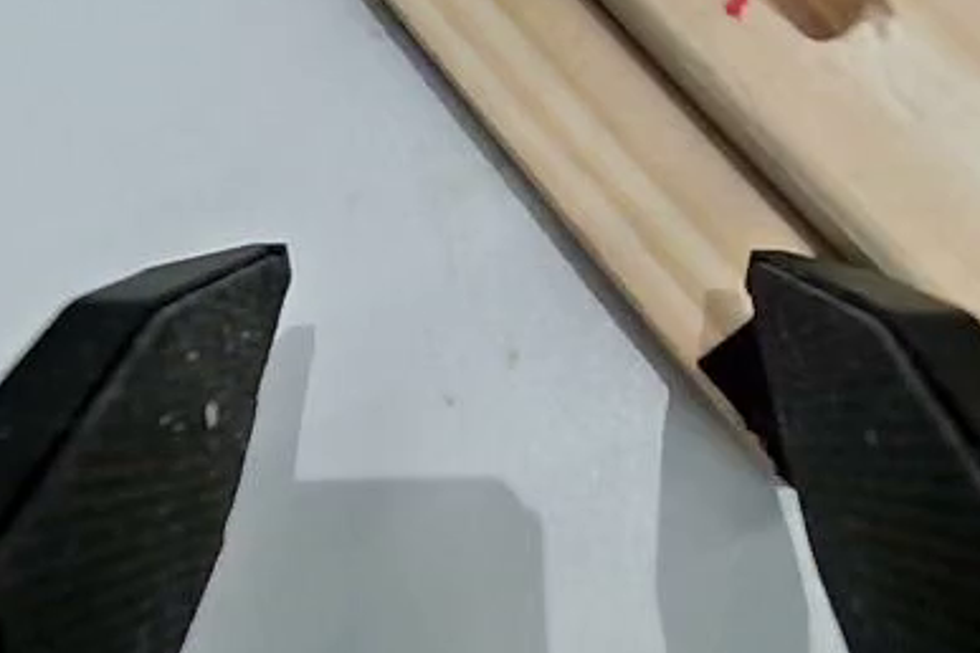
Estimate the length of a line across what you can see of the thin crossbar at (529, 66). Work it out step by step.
Actual span ≈ 2.9 cm
Edges: (473, 115), (595, 11)
Span in the image = sqrt((595 - 473)^2 + (115 - 11)^2) = 160 px
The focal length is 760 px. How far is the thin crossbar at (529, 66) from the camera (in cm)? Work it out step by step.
Distance = focal length * actual span / span in the image = 760 * 2.9 / 160 = 13.8 cm
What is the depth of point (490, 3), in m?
0.14
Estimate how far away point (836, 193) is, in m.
0.11
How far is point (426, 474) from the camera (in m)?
0.12
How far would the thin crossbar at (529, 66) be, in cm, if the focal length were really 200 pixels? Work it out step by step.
Distance = focal length * actual span / span in the image = 200 * 2.9 / 160 = 3.6 cm
